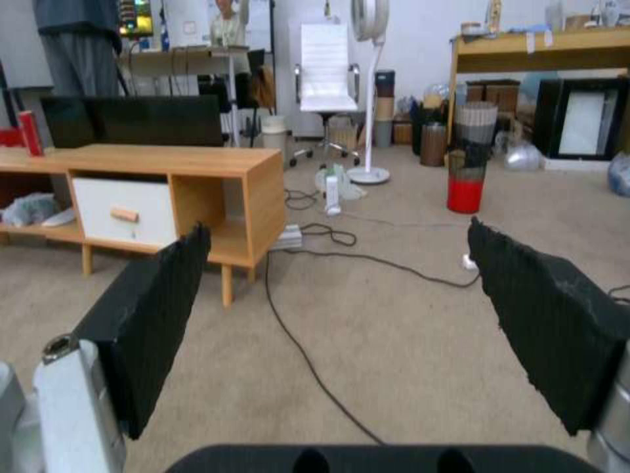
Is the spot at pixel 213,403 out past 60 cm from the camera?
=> yes
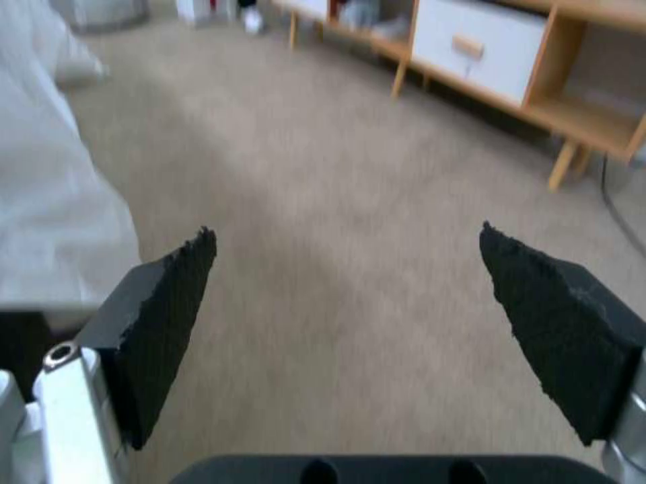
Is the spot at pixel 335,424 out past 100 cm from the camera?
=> no
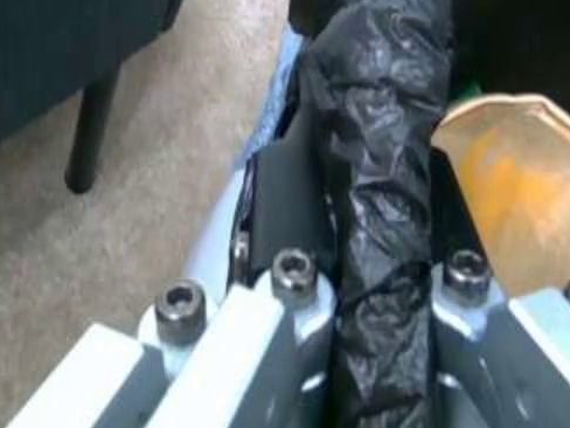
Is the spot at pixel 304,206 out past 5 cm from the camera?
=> yes
